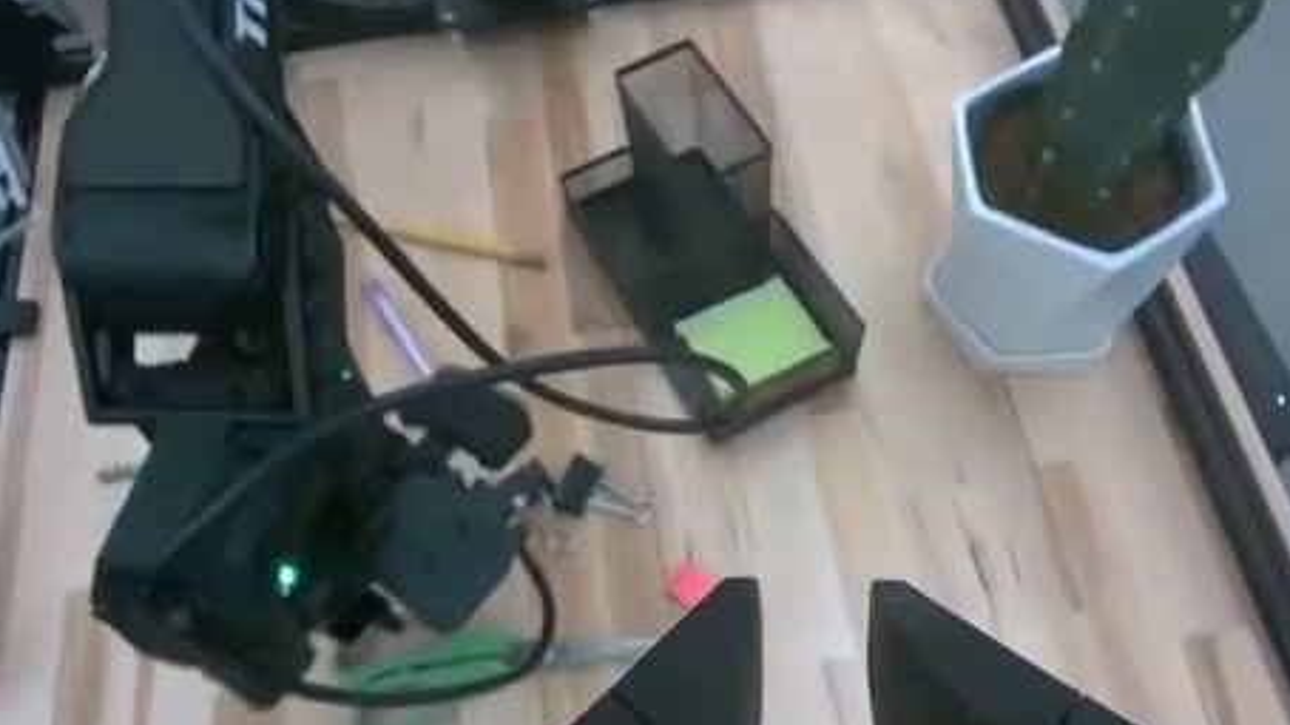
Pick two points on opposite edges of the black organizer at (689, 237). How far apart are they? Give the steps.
True size: about 11.9 cm
Edge pixels: (609, 286), (771, 203)
Apparent size = sqrt((771 - 609)^2 + (286 - 203)^2) = 182 px
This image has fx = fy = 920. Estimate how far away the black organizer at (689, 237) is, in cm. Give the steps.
Depth = focal length * true size / apparent size = 920 * 11.9 / 182 = 60.2 cm
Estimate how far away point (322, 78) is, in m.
0.686
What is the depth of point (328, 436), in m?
0.328
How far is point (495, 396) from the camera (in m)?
0.459
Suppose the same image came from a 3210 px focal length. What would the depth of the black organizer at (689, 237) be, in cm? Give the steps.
Depth = focal length * true size / apparent size = 3210 * 11.9 / 182 = 209.9 cm
